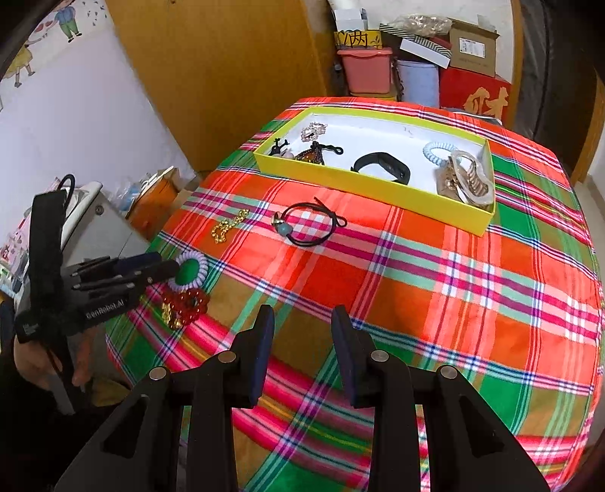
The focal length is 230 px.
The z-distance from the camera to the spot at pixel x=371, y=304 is 6.7 inches.
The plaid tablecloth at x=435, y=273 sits 6.6 inches from the camera.
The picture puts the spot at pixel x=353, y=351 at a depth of 3.2 inches.
